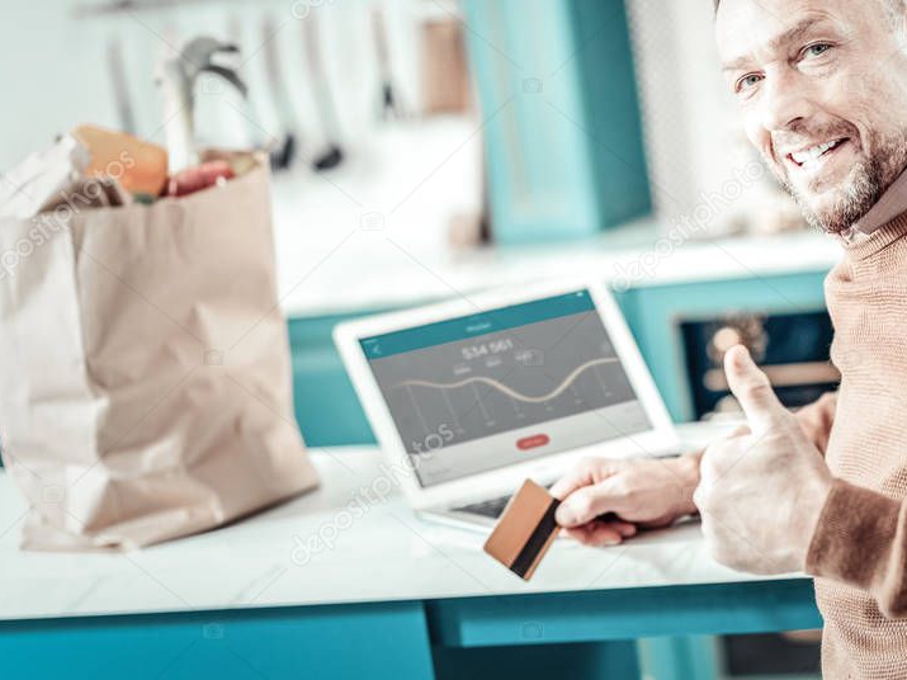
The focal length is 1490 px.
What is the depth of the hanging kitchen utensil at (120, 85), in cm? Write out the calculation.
Endpoints: (111, 37), (130, 133)
True size ≈ 25.5 cm
Size in pixels = sqrt((130 - 111)^2 + (133 - 37)^2) = 98 px
Distance = focal length * true size / size in pixels = 1490 * 25.5 / 98 = 387.7 cm
